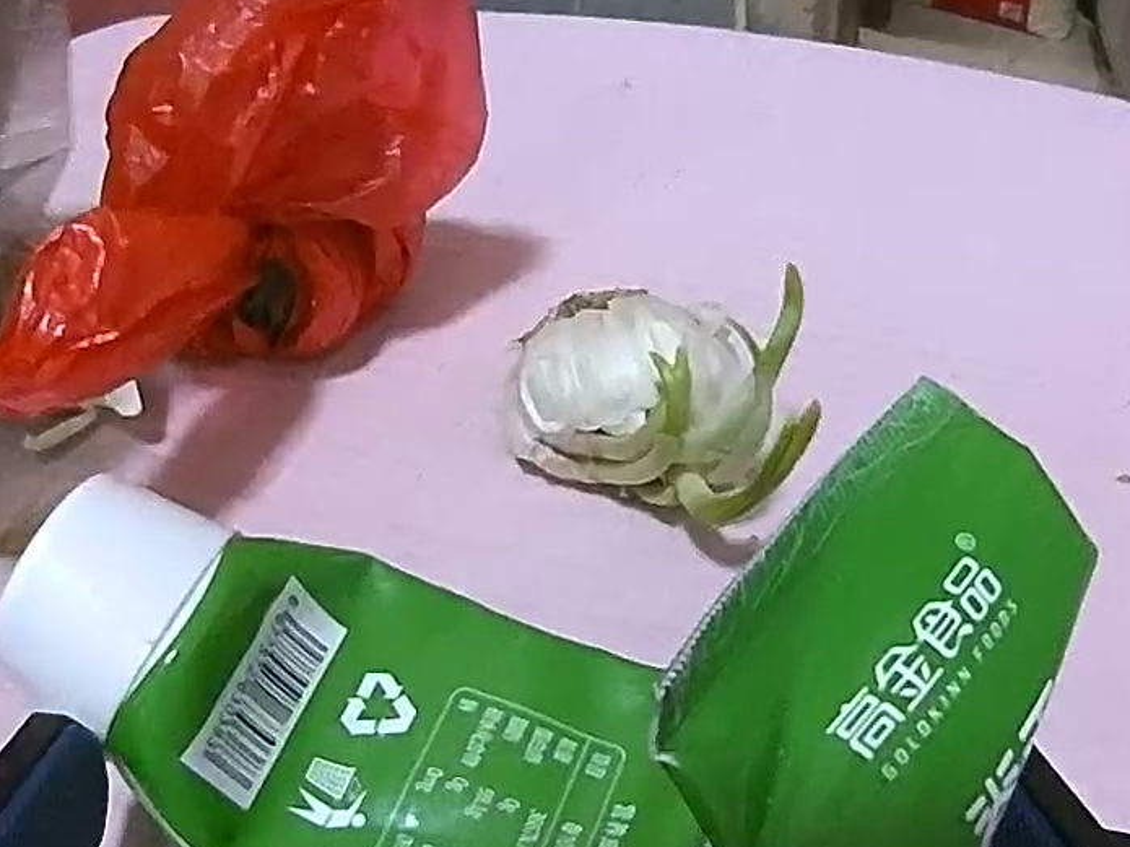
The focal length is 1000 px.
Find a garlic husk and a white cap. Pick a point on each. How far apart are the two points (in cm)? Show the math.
Garlic husk: pixel (651, 392), depth ≈ 13.6 cm
White cap: pixel (108, 602), depth ≈ 10.0 cm
Difference in the image plane ≈ 6.7 cm
Depth difference = 13.6 − 10.0 = 3.6 cm
Straight-line distance = √(difference in the image plane² + depth difference²) = √(6.7² + 3.6²) = 7.6 cm
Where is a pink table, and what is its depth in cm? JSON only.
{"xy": [1090, 262], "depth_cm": 17.1}
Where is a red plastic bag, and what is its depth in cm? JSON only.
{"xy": [293, 116], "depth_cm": 13.8}
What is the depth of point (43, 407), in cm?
12.3
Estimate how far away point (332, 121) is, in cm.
14.2
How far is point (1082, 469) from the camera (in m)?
0.139
